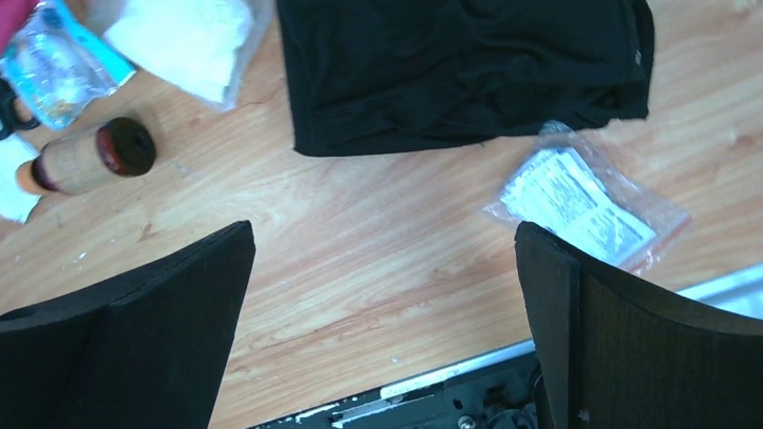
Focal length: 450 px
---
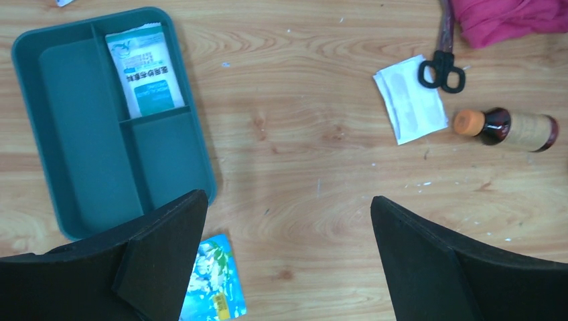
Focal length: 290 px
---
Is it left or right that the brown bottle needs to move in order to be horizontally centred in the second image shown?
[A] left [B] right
A
